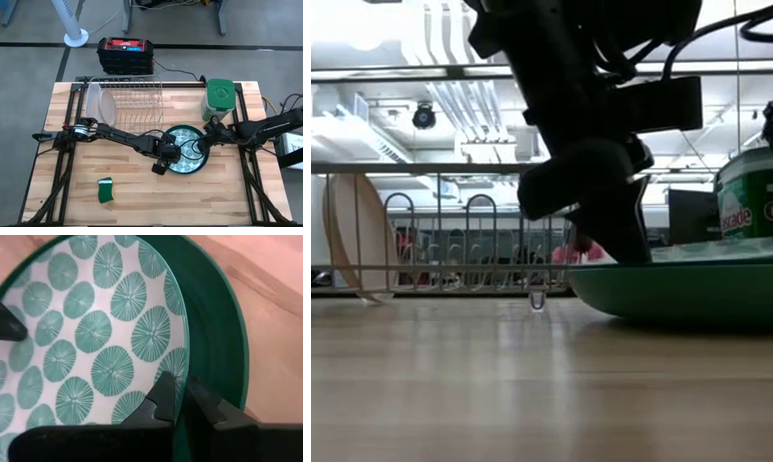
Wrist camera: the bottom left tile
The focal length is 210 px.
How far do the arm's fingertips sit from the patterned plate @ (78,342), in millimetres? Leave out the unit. 100
